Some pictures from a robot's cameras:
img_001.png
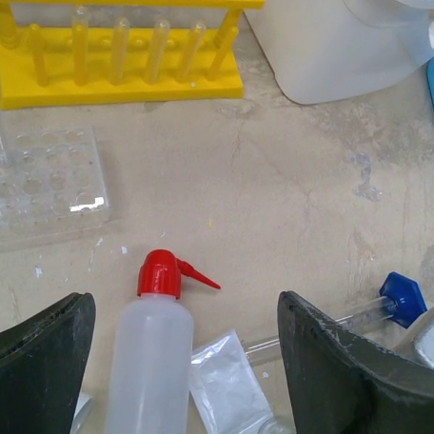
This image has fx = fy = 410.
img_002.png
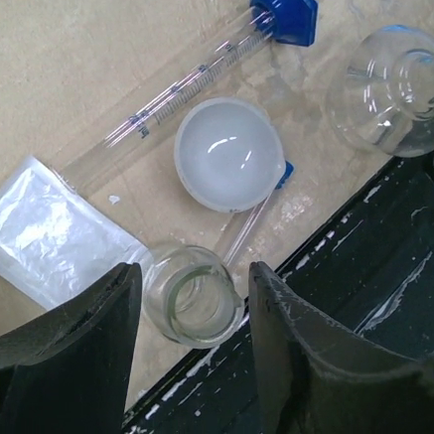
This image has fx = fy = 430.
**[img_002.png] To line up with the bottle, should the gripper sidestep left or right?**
right

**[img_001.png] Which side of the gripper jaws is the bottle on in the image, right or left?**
left

